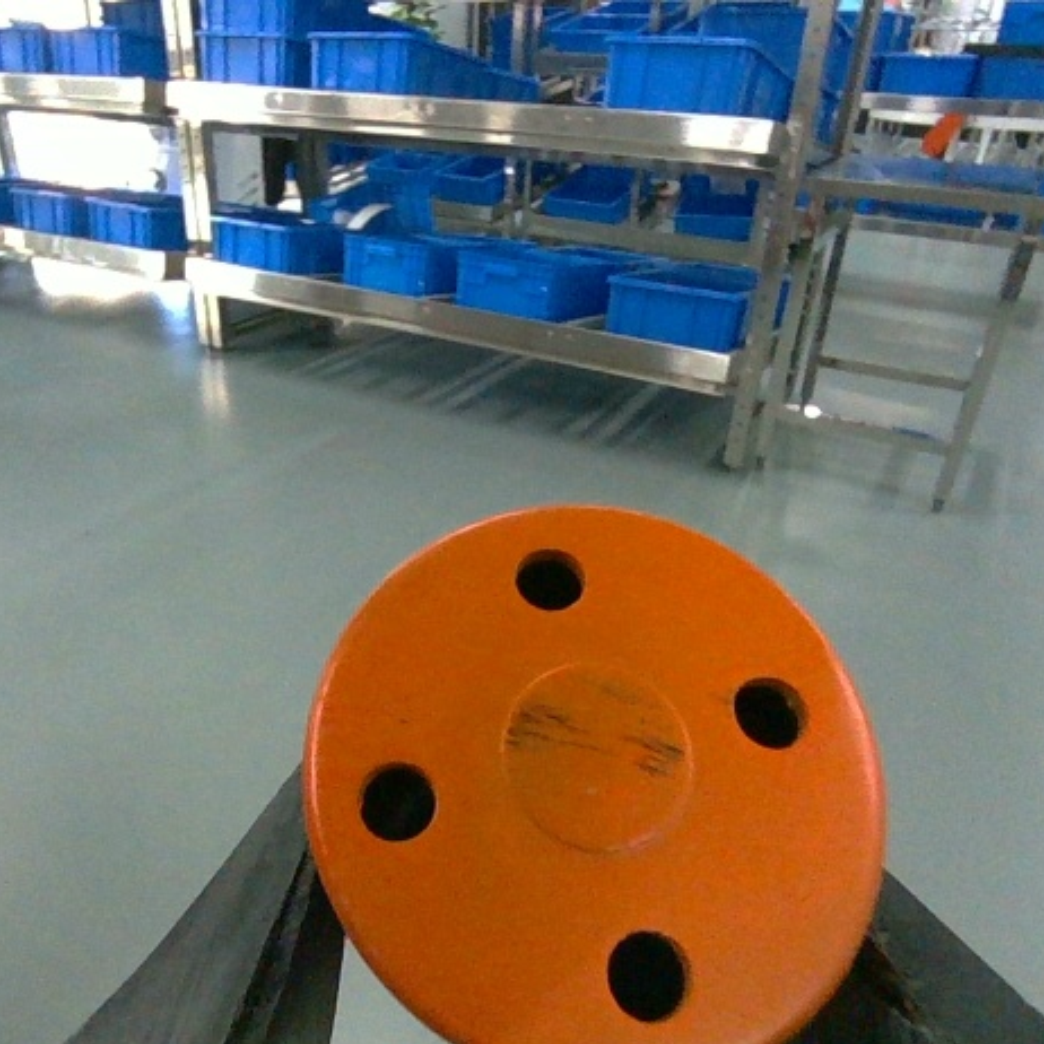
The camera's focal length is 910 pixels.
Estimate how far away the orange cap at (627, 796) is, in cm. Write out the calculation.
True size ≈ 4.2 cm
Endpoints: (308, 796), (882, 796)
Size in the image = 882 - 308 = 574 px
Distance from the camera = focal length · true size / size in the image = 910 · 4.2 / 574 = 6.7 cm
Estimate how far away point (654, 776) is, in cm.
6.7
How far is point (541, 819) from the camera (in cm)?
6.7
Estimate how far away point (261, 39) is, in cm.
259.9
